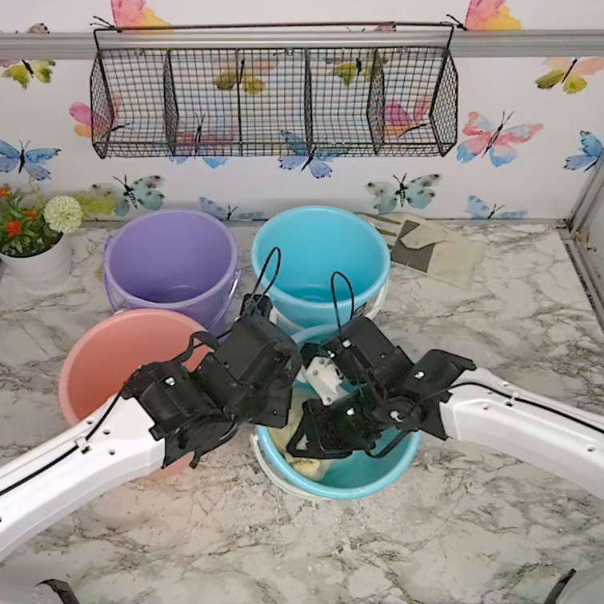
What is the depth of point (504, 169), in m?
1.170
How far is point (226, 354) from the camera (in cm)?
57.6
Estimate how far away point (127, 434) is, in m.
0.497
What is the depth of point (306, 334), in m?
0.781
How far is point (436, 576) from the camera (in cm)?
81.8
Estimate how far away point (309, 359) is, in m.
0.774
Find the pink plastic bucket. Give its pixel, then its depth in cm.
(93, 357), 83.7 cm
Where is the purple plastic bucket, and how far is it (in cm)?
(178, 255), 95.2 cm
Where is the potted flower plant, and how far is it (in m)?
(32, 238), 1.021 m
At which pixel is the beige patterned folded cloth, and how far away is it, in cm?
(420, 245), 119.8 cm
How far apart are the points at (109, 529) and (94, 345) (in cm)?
26.3
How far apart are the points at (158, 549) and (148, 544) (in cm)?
1.5
